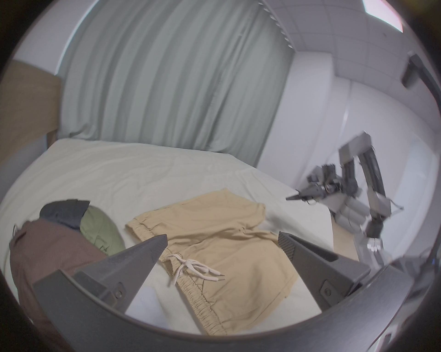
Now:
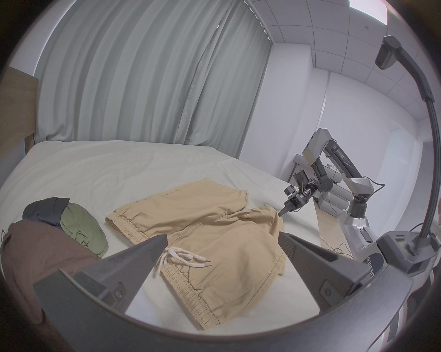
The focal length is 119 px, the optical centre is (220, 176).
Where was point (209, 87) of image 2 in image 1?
[231, 95]
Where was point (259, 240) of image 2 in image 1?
[273, 258]
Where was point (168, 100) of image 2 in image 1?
[190, 107]
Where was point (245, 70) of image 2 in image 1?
[266, 78]
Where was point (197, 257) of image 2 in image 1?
[212, 270]
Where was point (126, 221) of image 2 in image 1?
[146, 230]
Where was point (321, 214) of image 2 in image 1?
[337, 229]
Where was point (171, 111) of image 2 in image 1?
[192, 118]
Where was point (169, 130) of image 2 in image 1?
[191, 136]
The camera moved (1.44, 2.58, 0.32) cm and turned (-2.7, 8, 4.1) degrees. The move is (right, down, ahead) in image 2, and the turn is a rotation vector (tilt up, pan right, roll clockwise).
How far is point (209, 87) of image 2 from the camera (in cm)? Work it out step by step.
Same point in image 1: (231, 95)
Lens distortion: too large to triangulate
Estimated depth ≈ 121.2 cm
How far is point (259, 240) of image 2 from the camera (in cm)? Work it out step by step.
Same point in image 1: (273, 258)
Lens distortion: too large to triangulate
Estimated depth ≈ 30.6 cm
